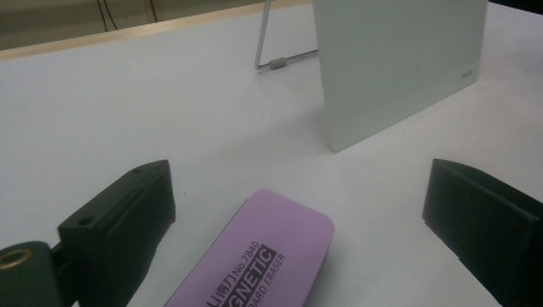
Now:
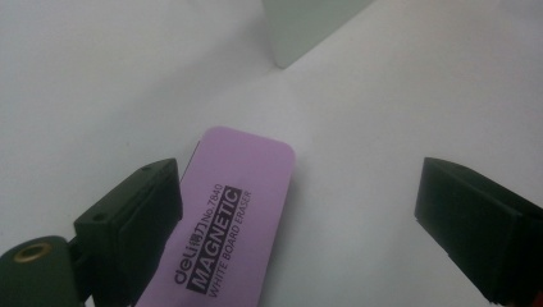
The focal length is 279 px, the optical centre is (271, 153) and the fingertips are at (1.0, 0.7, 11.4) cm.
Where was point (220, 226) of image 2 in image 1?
[248, 283]
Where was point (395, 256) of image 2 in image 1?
out of view
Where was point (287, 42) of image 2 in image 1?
[342, 130]
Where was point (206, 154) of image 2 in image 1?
[250, 211]
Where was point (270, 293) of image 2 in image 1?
out of view
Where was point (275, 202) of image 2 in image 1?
[308, 271]
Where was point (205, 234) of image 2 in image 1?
[232, 288]
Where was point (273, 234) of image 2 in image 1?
[301, 303]
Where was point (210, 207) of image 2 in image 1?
[243, 262]
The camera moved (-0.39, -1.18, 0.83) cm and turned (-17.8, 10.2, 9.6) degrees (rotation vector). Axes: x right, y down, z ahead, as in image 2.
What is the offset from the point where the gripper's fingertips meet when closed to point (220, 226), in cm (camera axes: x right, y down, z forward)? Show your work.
Same point in image 1: (248, 283)
Lens distortion: small
Without the rotation = (248, 283) rotated by (17.8, -10.2, -9.6) degrees = (215, 196)
Shift in y = 196 - 226 = -30 px
Pixels from centre = 196 - 153 = 43 px
Depth = (focal length × move down - pixels from centre × move ahead) / shift = (279 × (-1.18) - 43 × 0.83) / (-30) = (-329.22 - 35.69) / (-30) = -364.91 / (-30) = 12.2 cm
Right of the camera = (x - centre x) × depth / focal length = (220 - 271) × 12.2 / 279 = -2.2 cm
Down from the camera = (y - centre y) × depth / focal length = (226 - 153) × 12.2 / 279 = 3.2 cm
Offset = (right, down, depth) - fingertips = (-2.2, 3.2, 12.2) - (1.0, 0.7, 11.4) = (-3.2, 2.5, 0.8) cm
Between the fingers? no
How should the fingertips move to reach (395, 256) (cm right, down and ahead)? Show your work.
Same point in image 1: out of view, so can't triangulate
Depth by eye ≈ 15.4 cm
Right of the camera = (x - centre x) × depth / focal length = (395 - 271) × 15.4 / 279 = 6.8 cm
Down from the camera = (y - centre y) × depth / focal length = (256 - 153) × 15.4 / 279 = 5.7 cm
Offset = (right, down, depth) - fingertips = (6.8, 5.7, 15.4) - (1.0, 0.7, 11.4) = (5.8, 5.0, 4.0) cm
Between the fingers? no
